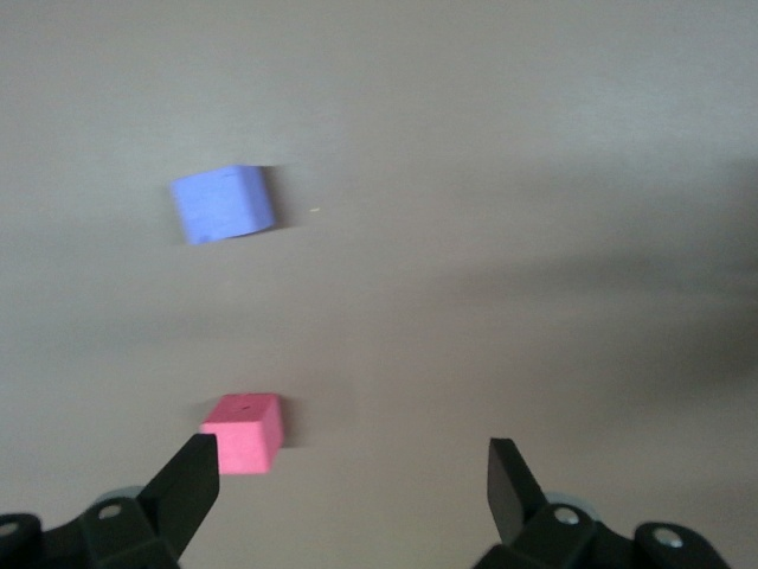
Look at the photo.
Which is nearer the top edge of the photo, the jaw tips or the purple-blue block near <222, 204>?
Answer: The purple-blue block near <222, 204> is nearer the top of the photo than the jaw tips.
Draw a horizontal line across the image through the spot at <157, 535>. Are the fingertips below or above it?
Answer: The fingertips appear above the spot at <157, 535> in the image.
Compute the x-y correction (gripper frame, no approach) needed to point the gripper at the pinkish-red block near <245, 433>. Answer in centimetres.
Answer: It's 13 centimetres to the left and 11 centimetres down.
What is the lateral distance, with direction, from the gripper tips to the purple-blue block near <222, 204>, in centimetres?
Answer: About 13 centimetres to the left.
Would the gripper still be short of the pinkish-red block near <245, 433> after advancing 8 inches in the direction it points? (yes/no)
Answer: Yes
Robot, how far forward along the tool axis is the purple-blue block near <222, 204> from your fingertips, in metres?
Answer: Around 0.24 metres forward.
